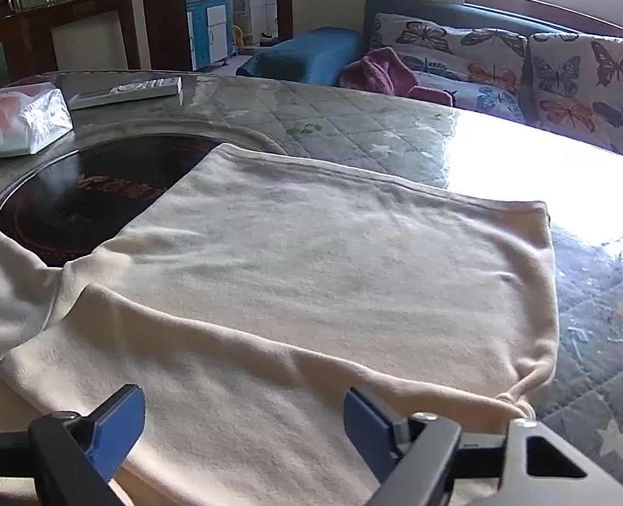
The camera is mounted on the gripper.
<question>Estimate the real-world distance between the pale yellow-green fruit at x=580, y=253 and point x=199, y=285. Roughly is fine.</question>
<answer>Not visible.</answer>
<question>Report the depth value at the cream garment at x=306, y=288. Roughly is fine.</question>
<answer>25 cm.</answer>
